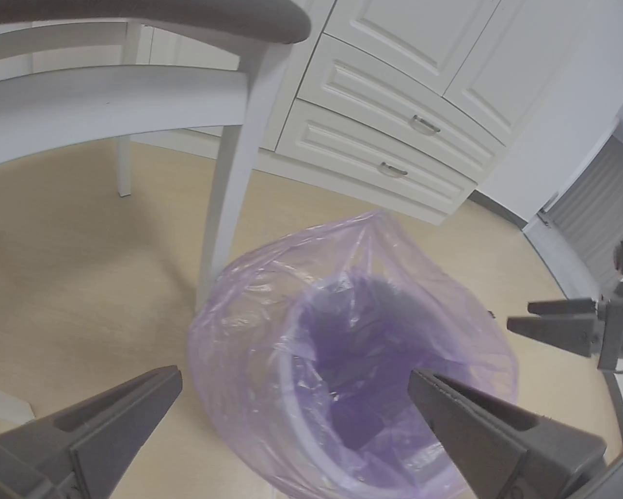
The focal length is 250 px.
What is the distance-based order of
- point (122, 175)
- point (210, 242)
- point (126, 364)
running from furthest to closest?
point (122, 175), point (126, 364), point (210, 242)

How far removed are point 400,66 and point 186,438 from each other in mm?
915

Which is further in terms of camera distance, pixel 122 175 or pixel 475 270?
pixel 475 270

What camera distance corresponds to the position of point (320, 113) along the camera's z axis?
65.9 centimetres

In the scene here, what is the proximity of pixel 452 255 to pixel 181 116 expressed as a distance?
1072 millimetres

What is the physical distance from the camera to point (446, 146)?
76.6 cm

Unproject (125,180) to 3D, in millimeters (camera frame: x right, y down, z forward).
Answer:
(-420, -159, 471)

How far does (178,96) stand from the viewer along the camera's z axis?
0.402ft

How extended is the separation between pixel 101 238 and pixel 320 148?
638mm

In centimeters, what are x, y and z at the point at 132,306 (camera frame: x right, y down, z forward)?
(-30.4, 9.8, 36.0)

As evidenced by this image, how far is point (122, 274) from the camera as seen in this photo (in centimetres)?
38.6

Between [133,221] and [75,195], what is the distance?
6.94 inches

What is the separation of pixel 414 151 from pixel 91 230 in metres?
0.927

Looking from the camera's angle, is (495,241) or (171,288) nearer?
(171,288)

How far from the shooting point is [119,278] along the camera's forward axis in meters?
0.377

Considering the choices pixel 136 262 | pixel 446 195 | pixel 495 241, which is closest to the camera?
pixel 136 262

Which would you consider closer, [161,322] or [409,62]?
[161,322]

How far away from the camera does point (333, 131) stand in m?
0.706

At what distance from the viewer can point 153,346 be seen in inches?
13.31

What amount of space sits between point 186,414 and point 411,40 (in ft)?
3.061

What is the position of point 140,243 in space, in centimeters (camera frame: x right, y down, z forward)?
(-34.7, -1.1, 44.3)

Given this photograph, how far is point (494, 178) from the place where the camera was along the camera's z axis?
5.218 ft

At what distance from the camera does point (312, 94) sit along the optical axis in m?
0.614
